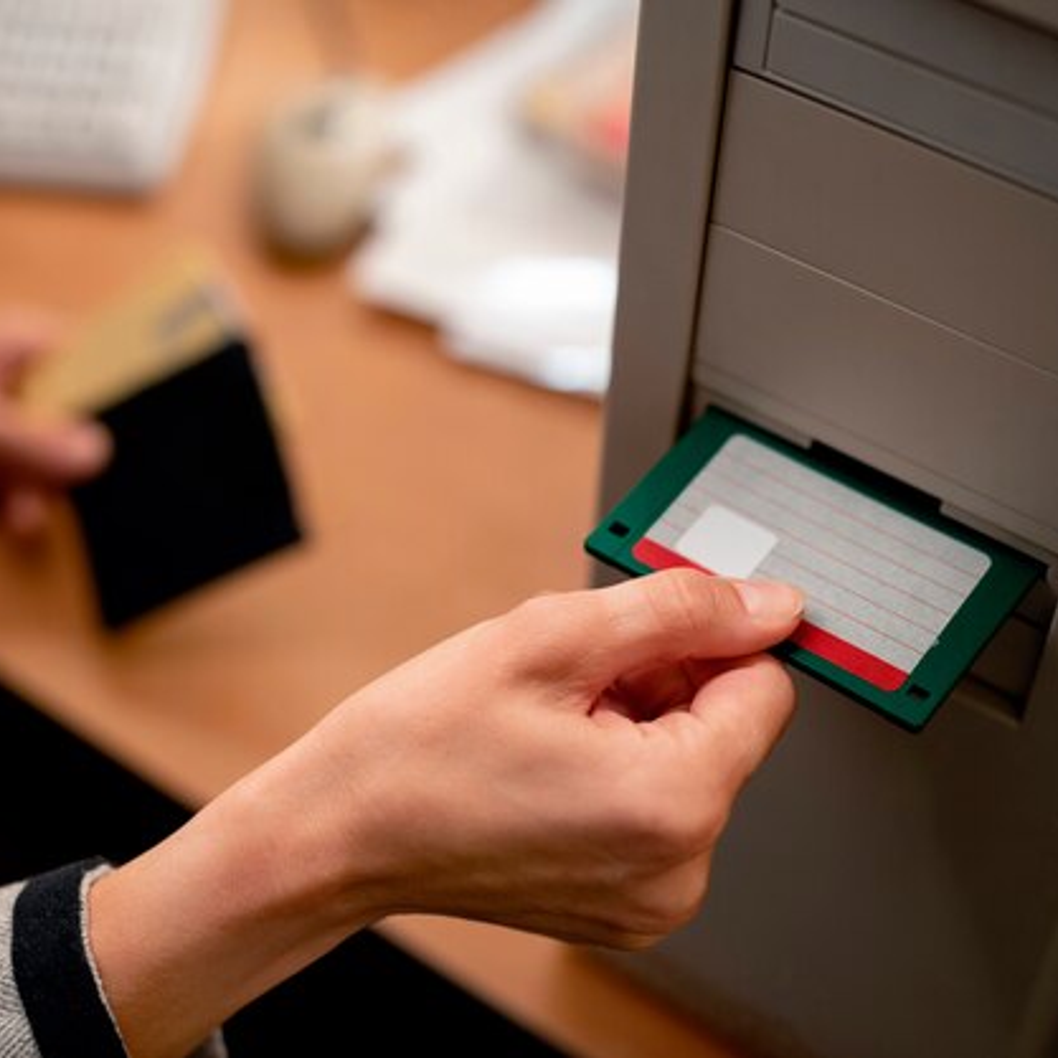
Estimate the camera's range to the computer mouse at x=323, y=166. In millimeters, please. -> 1049 millimeters or so.
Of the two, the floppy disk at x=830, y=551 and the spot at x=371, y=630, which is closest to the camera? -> The floppy disk at x=830, y=551 is the nearer one.
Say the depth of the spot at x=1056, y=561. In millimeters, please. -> I'd say 647 millimeters.
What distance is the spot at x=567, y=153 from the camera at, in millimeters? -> Roughly 1077 millimeters from the viewpoint.
